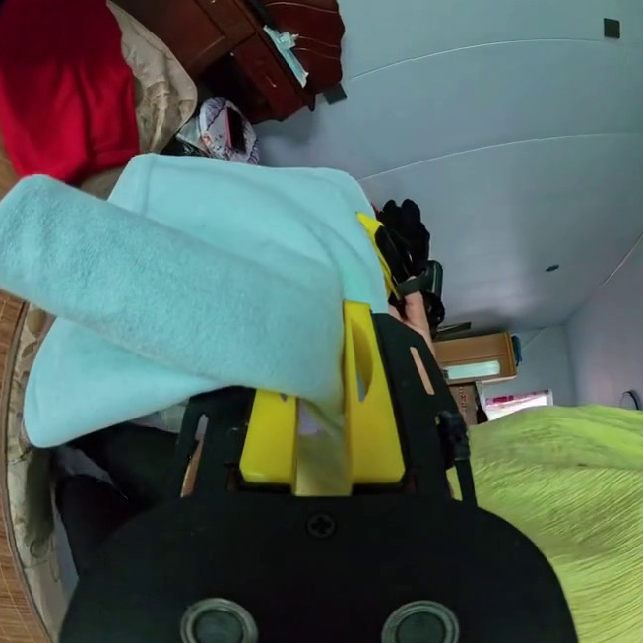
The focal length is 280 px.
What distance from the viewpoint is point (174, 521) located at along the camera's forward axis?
4.5cm

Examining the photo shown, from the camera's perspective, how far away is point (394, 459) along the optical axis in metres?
0.07

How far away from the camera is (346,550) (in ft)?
0.14

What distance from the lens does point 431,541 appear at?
1.73 inches

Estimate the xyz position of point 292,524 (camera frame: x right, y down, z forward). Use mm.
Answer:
(-6, 41, 48)

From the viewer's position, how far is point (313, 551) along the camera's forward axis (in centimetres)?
4.3

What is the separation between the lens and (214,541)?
0.04 metres

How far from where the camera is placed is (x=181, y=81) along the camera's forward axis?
32.0 cm

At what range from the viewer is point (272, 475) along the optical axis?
6.4 cm

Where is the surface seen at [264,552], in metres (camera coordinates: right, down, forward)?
(-0.011, 0.045, 0.042)

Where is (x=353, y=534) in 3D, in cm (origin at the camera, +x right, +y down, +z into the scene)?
(0.6, 4.2, 4.6)

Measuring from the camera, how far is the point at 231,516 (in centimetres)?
4.8
